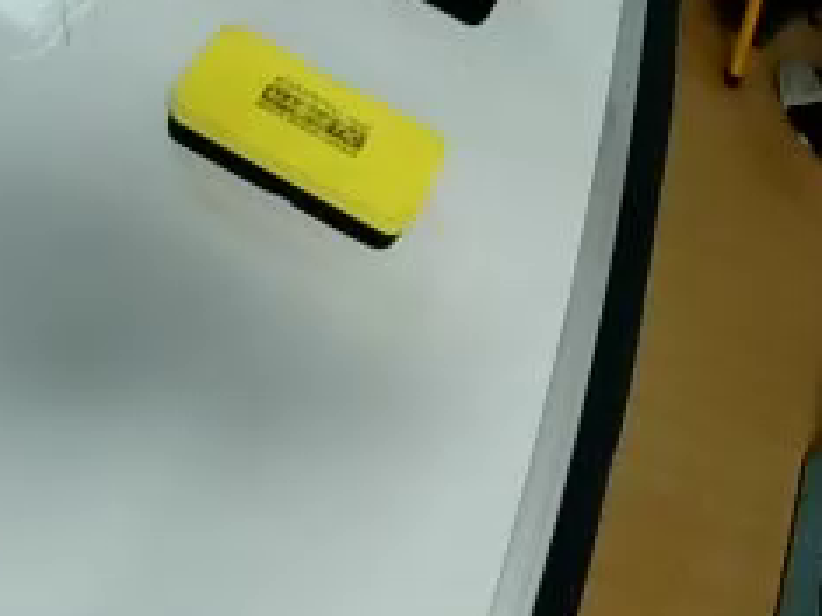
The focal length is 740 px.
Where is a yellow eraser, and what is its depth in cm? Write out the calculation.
Pixel: (260, 110)
Edges: (188, 71), (424, 200)
Apparent span = √((424 − 188)² + (200 − 71)²) = 269 px
Physical span ≈ 11.2 cm
Depth = focal length × physical span ÷ apparent span = 740 × 11.2 ÷ 269 = 30.8 cm
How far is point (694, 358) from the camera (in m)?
1.330
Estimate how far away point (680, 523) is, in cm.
116.9
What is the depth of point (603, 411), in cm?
31.1
